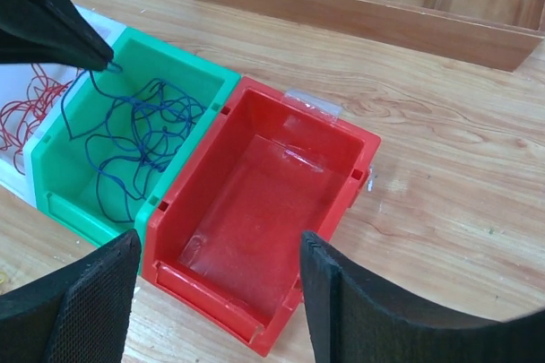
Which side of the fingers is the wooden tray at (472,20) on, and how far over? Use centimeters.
21.3 centimeters right, approximately.
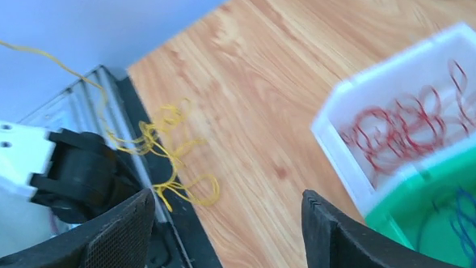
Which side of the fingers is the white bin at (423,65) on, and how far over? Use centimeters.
19.2 centimeters right, approximately.
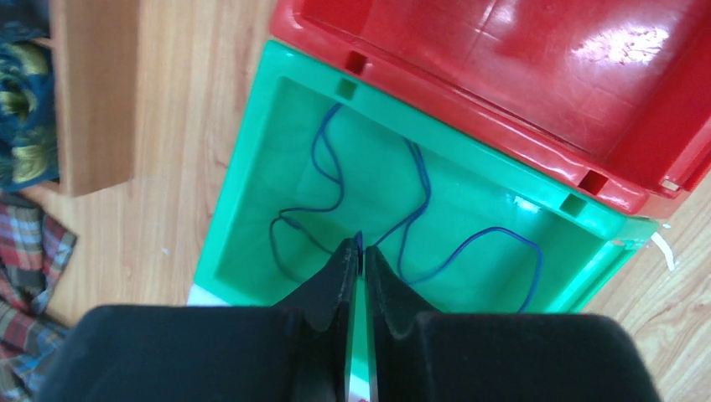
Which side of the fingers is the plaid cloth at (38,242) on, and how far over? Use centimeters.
27.2 centimeters left, approximately.
